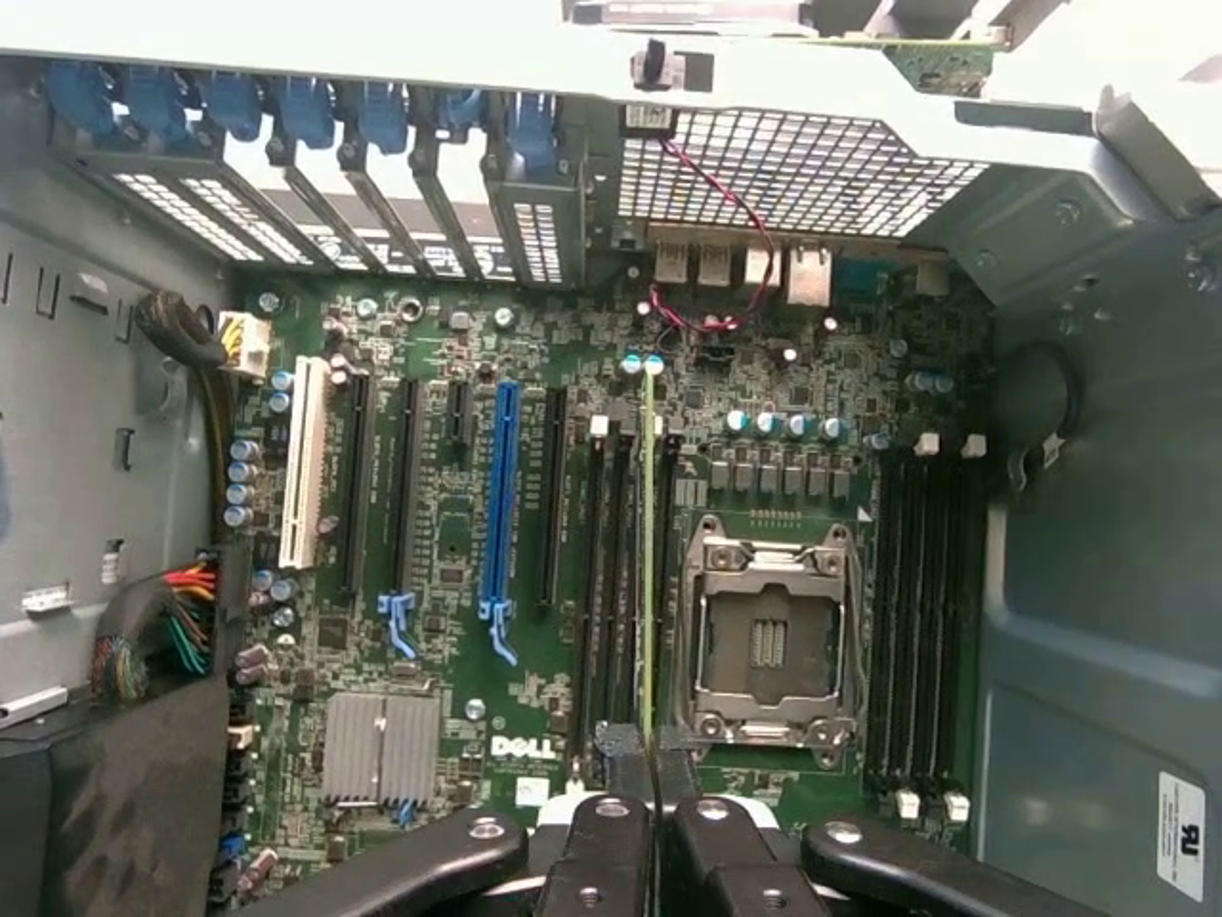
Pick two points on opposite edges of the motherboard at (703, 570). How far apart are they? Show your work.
Real span ≈ 30.4 cm
Opposite edges: (252, 582), (970, 563)
Span in pixels = √((970 − 252)² + (582 − 563)²) = 718 px
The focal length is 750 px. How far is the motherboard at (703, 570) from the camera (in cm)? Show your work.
Distance = focal length × real span ÷ span in pixels = 750 × 30.4 ÷ 718 = 31.8 cm
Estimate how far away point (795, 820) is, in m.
0.318
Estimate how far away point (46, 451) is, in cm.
22.2
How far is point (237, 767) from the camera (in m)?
0.306
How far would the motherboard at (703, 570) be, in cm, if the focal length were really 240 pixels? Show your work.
Distance = focal length × real span ÷ span in pixels = 240 × 30.4 ÷ 718 = 10.2 cm
